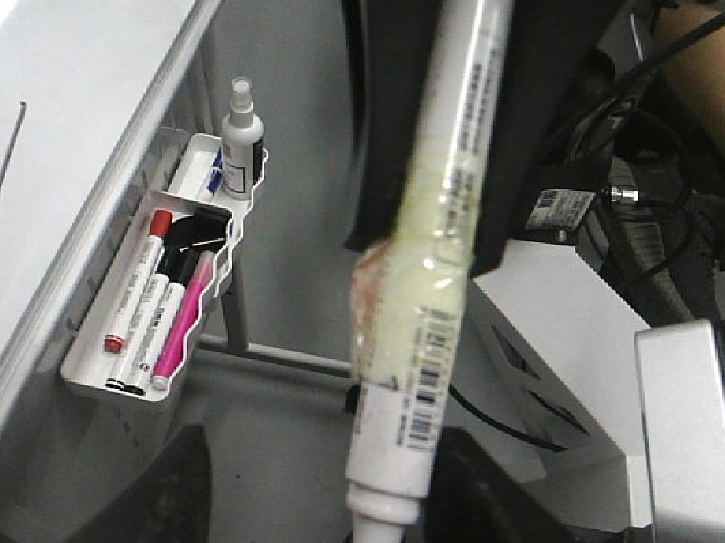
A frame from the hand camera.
Q1. Work out how far the whiteboard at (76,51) is from the camera's viewpoint.
A1. 43.8 cm

Q2. End effector frame, image vertical: up or down toward the whiteboard?
A2. Up

Q3. Whether the whiteboard is to the gripper's right. Answer yes or no.
A3. No

